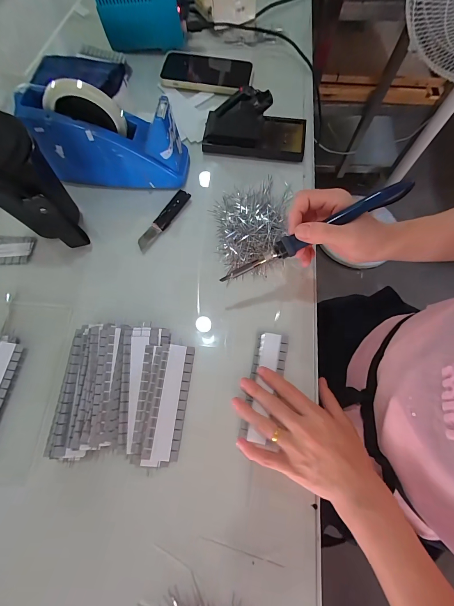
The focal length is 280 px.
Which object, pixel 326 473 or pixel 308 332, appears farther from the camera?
pixel 308 332

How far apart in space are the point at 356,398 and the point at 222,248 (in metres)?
0.26

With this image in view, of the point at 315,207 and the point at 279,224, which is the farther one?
the point at 279,224

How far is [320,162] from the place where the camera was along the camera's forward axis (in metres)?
1.25

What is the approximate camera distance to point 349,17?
0.77 meters

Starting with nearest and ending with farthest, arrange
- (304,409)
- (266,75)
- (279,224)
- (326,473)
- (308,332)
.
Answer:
(326,473)
(304,409)
(308,332)
(279,224)
(266,75)

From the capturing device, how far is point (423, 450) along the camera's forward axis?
0.25 meters

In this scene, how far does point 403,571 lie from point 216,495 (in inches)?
6.83

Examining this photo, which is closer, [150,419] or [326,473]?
[326,473]

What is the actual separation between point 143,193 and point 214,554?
46.5 centimetres

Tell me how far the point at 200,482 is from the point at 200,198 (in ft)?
1.22

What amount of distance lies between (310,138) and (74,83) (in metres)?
0.34

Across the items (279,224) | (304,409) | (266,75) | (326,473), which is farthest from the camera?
(266,75)

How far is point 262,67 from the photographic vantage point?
0.52m

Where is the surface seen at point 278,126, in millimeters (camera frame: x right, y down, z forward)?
(83, -286, 457)

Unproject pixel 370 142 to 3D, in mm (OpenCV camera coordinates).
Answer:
(581, -652, 1146)

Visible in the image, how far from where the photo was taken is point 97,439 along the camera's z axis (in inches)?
11.87

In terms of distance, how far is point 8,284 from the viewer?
384 millimetres

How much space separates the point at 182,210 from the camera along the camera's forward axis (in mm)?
420

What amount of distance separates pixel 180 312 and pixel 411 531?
31.8 centimetres

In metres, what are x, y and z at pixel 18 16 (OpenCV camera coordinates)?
(-0.317, -0.434, 0.429)

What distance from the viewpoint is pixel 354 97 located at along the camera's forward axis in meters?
0.98

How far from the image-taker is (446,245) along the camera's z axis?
31.8cm
